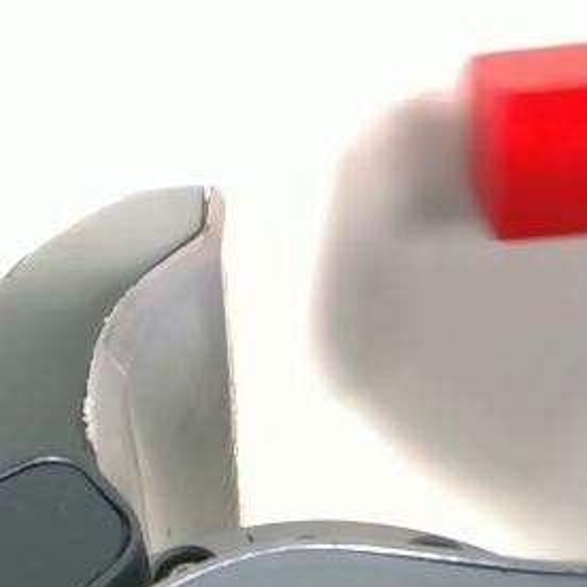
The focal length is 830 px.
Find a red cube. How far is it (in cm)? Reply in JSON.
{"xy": [573, 149], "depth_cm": 19.8}
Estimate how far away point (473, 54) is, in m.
0.227
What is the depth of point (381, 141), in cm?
24.2
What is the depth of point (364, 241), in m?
0.257
